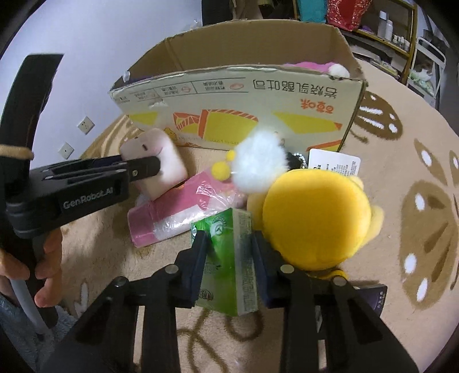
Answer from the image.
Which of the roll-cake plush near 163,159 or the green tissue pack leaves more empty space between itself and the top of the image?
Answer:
the green tissue pack
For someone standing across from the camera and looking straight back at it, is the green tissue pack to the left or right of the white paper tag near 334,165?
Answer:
right
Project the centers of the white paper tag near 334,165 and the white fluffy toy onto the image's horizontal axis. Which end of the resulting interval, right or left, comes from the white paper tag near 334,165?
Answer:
right
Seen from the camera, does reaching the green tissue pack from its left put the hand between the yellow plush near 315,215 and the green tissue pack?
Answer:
no
